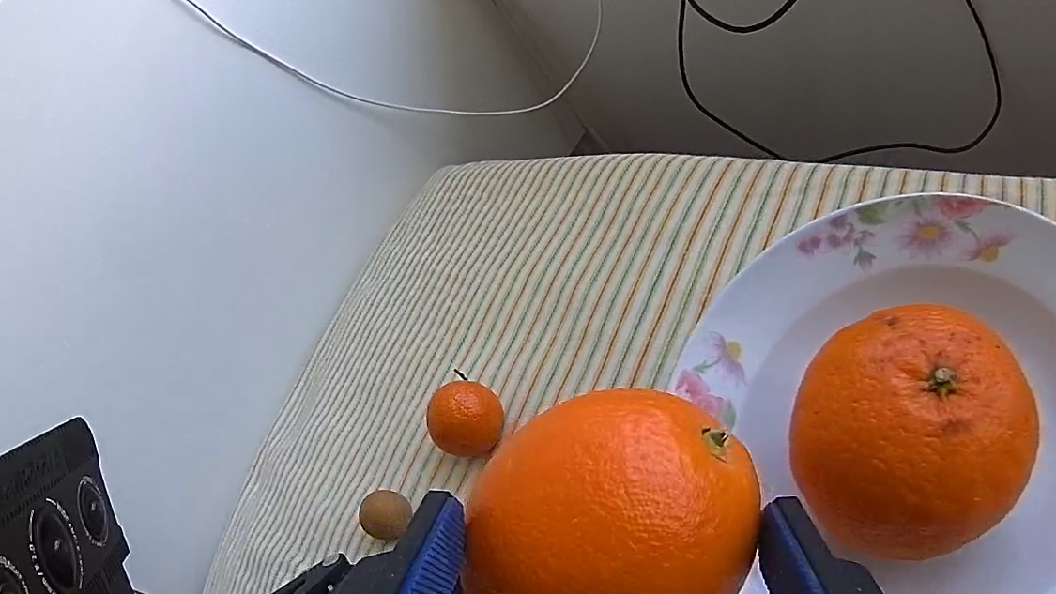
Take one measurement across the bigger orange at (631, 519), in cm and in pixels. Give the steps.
Actual size ≈ 6.2 cm
Opposite edges: (465, 564), (758, 486)
Apparent size = √((758 - 465)² + (564 - 486)²) = 303 px
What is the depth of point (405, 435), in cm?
30.1
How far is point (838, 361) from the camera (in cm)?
14.3
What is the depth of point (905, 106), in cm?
38.0
